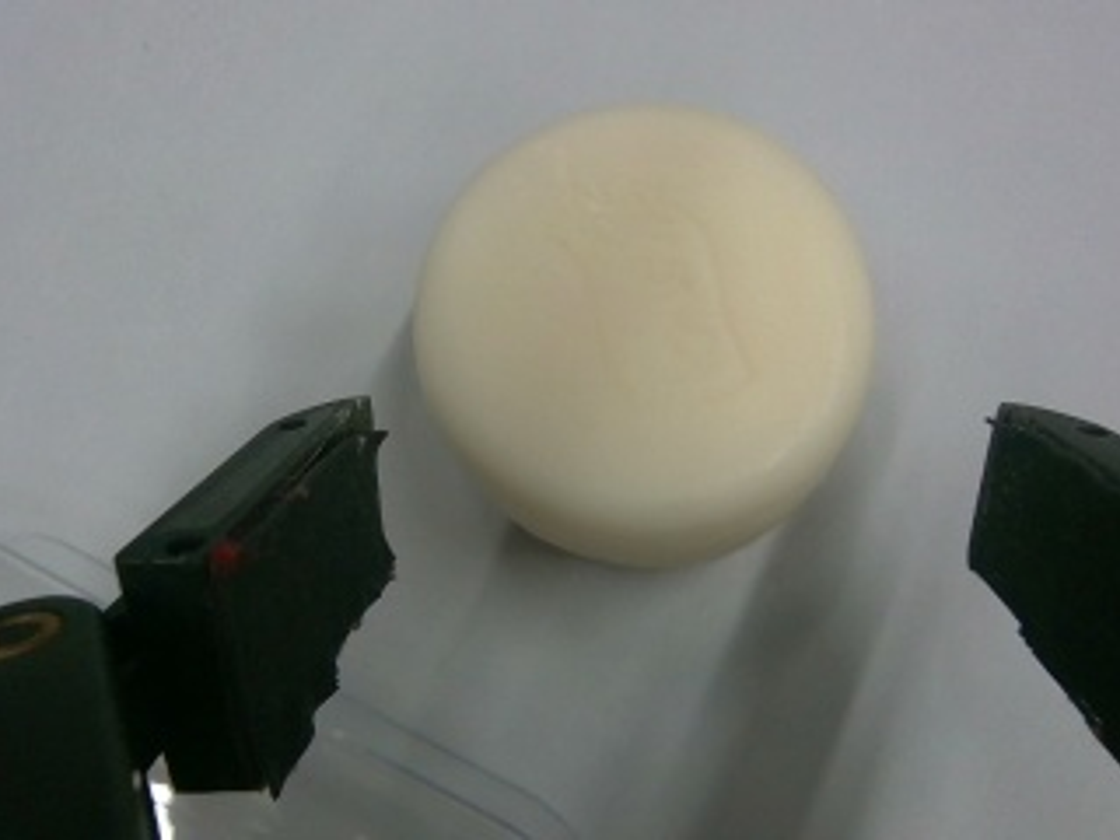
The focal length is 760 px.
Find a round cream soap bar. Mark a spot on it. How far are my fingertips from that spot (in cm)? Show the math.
Where the fingertips would meet: pixel (674, 470), depth ≈ 11.4 cm
Round cream soap bar: pixel (649, 334), depth ≈ 10.0 cm
Ahead = object depth - fingertip depth = 10.0 - 11.4 = -1.4 cm
Right of the fingertips ≈ -0.4 cm
Down from the fingertips ≈ -1.9 cm
Straight-line distance = √(ahead² + right² + down²) = √((-1.4)² + (-0.4)² + (-1.9)²) = 2.4 cm
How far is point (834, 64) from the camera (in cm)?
15.6
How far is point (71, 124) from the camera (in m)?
0.16
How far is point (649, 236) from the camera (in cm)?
10.3
